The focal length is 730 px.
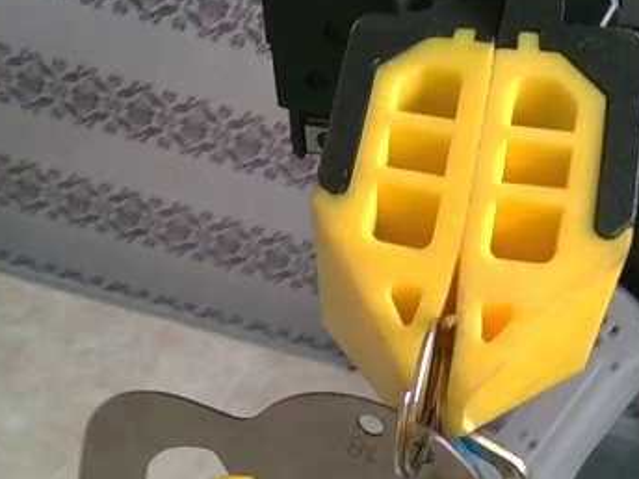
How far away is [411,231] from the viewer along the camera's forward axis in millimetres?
123

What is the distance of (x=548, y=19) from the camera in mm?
129

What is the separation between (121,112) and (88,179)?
0.098 metres

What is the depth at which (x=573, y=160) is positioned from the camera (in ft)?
0.384

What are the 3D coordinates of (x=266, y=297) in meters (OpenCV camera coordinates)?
(-0.063, 0.071, 0.891)

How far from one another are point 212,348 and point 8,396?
0.213 meters

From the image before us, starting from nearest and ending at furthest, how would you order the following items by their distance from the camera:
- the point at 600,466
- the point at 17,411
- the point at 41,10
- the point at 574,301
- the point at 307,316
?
1. the point at 574,301
2. the point at 17,411
3. the point at 41,10
4. the point at 600,466
5. the point at 307,316

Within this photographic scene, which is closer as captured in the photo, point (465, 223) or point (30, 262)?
point (465, 223)

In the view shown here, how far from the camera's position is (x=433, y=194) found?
0.118m

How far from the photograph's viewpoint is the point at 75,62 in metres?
0.768

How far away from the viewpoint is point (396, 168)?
0.421 ft

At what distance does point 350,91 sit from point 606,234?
49mm

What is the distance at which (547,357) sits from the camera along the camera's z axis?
0.376 feet

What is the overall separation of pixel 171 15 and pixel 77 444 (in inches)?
16.42

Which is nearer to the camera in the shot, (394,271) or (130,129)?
(394,271)

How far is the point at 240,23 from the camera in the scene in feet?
2.354

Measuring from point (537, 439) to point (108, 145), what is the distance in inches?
21.81

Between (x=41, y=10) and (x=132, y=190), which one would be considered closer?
(x=41, y=10)

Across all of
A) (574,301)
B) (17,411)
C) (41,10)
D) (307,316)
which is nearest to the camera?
(574,301)

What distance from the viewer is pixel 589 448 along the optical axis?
0.487 meters

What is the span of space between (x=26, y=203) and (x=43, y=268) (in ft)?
0.301

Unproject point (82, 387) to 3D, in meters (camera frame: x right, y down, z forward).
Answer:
(-0.233, 0.146, 0.727)

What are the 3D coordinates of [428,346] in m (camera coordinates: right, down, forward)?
(0.016, 0.016, 0.108)
